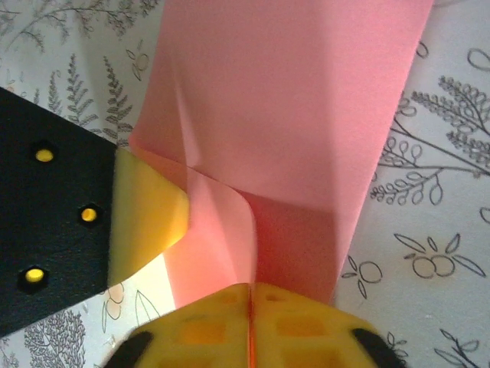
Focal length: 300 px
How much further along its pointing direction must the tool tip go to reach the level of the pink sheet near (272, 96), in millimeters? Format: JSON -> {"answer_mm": 28}
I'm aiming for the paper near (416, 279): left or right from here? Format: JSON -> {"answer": "right"}
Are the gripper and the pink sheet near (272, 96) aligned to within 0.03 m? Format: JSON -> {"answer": false}
